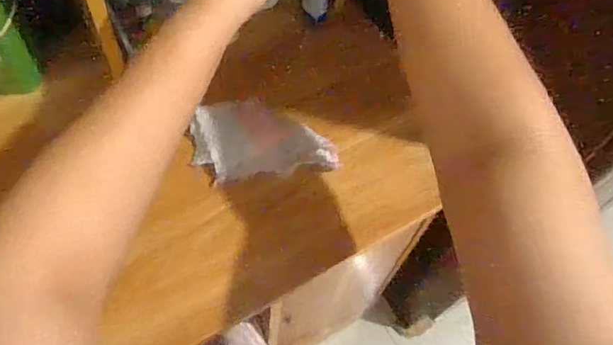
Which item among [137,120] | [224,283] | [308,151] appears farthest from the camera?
[308,151]

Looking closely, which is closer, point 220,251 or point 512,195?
point 512,195

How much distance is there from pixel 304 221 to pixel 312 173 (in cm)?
5.6

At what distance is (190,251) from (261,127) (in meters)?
0.16

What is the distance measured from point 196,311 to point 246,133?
201 millimetres

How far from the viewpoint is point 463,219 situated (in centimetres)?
39.4

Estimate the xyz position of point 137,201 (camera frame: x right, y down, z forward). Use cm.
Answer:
(-11.9, 2.1, 35.5)

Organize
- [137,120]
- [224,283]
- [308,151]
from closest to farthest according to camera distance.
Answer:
[137,120] → [224,283] → [308,151]

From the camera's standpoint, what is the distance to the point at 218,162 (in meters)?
0.57

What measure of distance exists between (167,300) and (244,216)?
0.384 ft

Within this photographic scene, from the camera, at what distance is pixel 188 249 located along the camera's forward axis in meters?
0.52

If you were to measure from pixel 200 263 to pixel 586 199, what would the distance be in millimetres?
343

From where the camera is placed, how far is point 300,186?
57.3cm

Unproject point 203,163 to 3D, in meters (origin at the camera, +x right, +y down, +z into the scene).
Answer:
(-0.116, -0.010, 0.570)

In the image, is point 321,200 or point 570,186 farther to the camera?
point 321,200

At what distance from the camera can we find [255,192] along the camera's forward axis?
1.863ft

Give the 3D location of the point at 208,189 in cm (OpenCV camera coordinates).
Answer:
(-10.8, 1.9, 56.1)

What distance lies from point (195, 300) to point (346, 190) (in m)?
0.20

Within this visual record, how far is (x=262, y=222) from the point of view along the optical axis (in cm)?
55.4

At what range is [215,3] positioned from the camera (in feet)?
1.23

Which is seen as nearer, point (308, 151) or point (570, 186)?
point (570, 186)

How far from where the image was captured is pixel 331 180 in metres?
0.57

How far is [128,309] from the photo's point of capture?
478 millimetres
